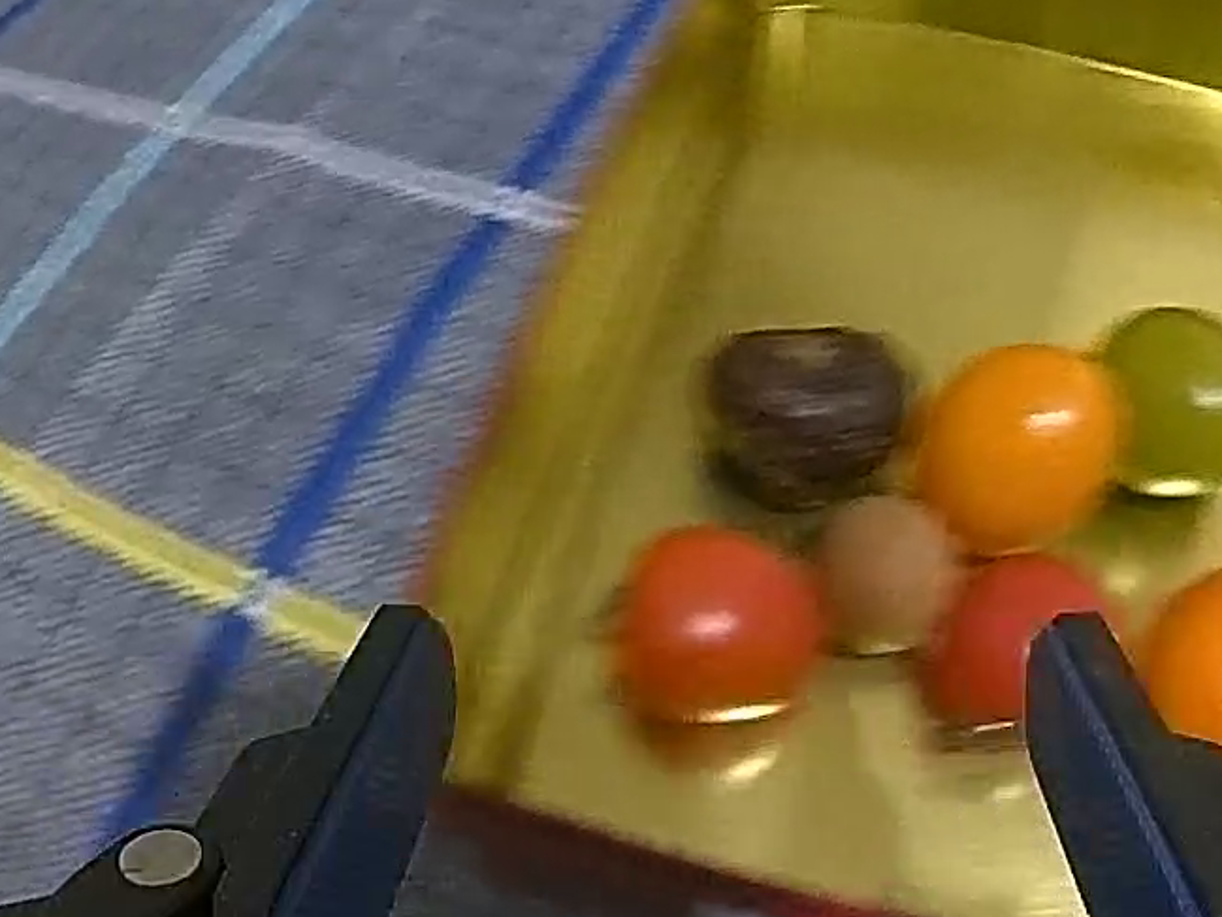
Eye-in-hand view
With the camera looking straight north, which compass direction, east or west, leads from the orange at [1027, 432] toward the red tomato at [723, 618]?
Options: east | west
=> west
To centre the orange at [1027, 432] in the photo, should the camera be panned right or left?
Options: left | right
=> right
